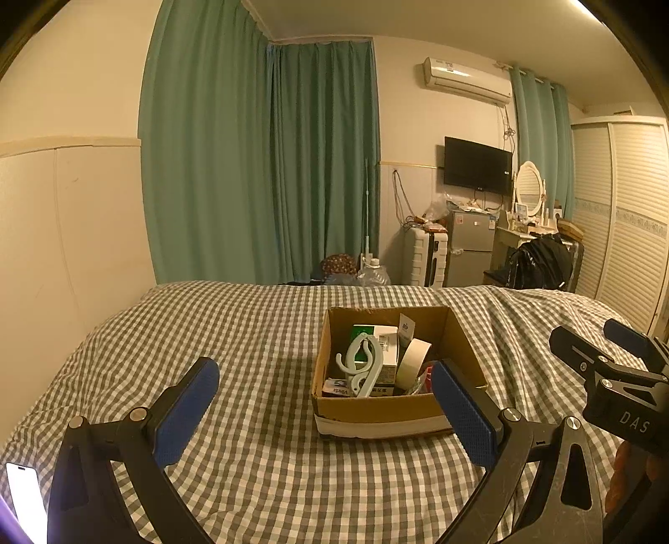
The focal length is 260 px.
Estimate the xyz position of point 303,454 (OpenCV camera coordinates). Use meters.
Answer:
(-0.029, 0.225, 0.292)

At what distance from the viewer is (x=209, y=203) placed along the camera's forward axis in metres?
1.11

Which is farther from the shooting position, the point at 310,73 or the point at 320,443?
the point at 310,73

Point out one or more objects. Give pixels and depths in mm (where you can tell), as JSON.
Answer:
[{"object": "wall air conditioner", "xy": [466, 80]}, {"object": "grey-and-white checked bedspread", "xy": [259, 334], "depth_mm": 527}, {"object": "oval mirror", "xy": [529, 188]}, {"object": "white suitcase", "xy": [424, 259], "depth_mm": 1796}, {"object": "lit phone screen", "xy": [25, 498]}, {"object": "small fridge", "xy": [471, 247], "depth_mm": 1753}]

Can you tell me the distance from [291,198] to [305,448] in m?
2.17

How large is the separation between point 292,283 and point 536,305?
2.15 m

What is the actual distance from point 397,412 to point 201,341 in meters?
0.41

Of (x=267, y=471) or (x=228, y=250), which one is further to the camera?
(x=228, y=250)

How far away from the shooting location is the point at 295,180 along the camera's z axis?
2156mm

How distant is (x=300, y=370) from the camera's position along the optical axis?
43.7 centimetres

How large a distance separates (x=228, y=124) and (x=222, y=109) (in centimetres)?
10.9

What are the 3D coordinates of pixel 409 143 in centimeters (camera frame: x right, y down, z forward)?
(73.2, -124.4, 190.1)

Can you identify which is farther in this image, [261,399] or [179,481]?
[261,399]

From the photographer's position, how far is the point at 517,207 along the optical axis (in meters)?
1.79

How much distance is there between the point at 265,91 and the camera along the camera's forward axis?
1.71 meters

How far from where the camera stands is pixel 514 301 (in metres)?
0.54

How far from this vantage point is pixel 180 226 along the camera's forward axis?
0.92 meters

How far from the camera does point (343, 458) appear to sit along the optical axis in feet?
0.93
